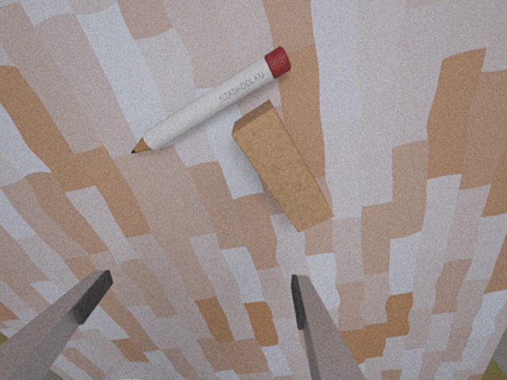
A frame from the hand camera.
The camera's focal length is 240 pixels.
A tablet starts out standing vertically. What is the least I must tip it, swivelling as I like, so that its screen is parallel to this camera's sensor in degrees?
60
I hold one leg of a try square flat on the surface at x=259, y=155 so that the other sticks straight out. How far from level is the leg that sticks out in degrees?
90
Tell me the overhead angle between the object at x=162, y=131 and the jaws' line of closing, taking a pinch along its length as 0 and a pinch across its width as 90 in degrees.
30
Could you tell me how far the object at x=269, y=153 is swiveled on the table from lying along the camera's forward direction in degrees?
32
